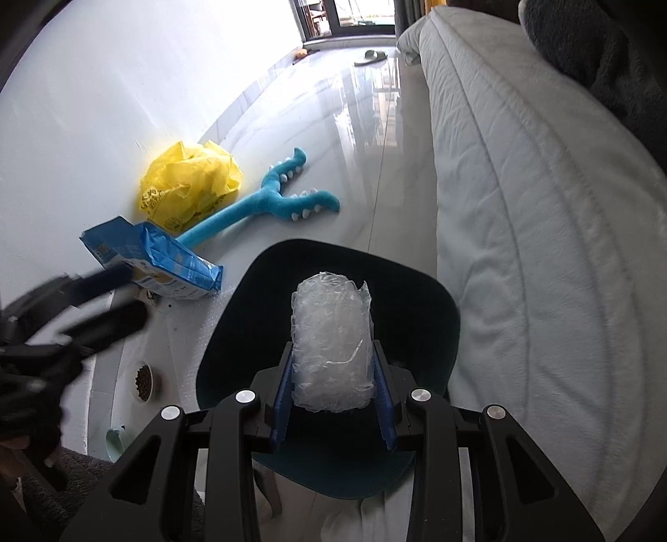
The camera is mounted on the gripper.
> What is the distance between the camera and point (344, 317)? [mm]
109 mm
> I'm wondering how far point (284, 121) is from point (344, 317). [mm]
1043 mm
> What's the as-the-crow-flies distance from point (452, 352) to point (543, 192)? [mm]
145 mm
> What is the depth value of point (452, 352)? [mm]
194 mm
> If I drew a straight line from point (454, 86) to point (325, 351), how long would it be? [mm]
373 mm
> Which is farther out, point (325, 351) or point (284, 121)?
Point (284, 121)
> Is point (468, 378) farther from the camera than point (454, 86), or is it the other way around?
Point (454, 86)
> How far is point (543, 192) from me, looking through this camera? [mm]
99 mm
